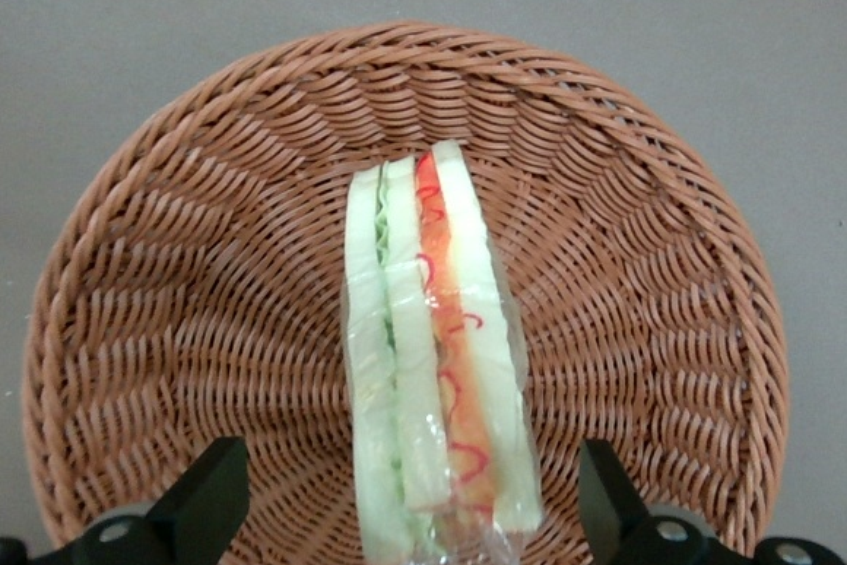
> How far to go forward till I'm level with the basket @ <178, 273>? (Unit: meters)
0.090
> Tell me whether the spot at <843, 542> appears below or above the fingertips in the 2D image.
Below
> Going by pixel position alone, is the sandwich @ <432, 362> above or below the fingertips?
Above
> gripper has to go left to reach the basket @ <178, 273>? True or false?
True
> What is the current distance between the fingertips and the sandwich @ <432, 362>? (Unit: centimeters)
2.6
